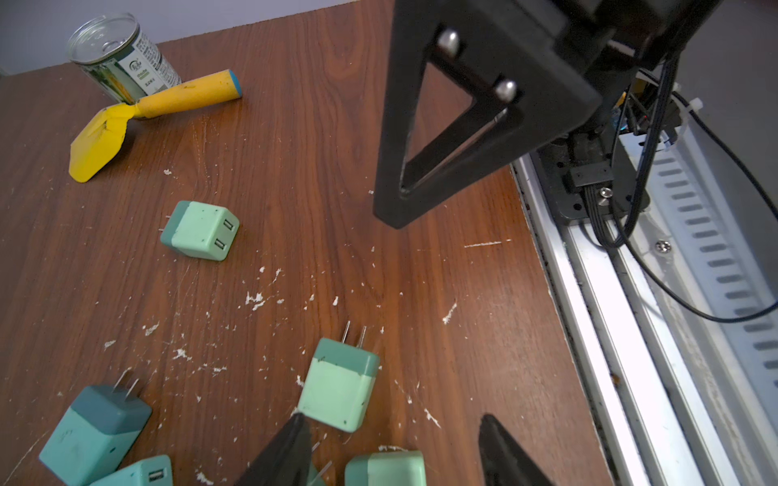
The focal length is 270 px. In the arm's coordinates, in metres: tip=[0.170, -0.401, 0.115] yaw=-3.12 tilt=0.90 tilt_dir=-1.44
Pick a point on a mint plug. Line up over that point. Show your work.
Mint plug: at (338, 396)
Going straight down, the gripper lands at: (409, 407)
Offset right in the image ~ -0.042 m
Offset up in the image ~ 0.007 m
Image right, in the arm's axes = (cos(yaw), sin(yaw)) = (cos(-3.12), sin(-3.12)) = (-1.000, -0.022)
Image up, in the arm's axes = (-sin(yaw), cos(yaw)) = (0.022, -1.000)
Move = offset right * image right + offset up * image up = -0.042 * (-1.000, -0.022) + 0.007 * (0.022, -1.000) = (0.042, -0.006) m
New position = tip + move = (0.170, -0.401) + (0.042, -0.006) = (0.212, -0.407) m
Length of the move = sqrt(0.042**2 + (-0.006)**2) = 0.042 m
Lined up already (within 0.02 m)? 0.042 >= 0.02, so no
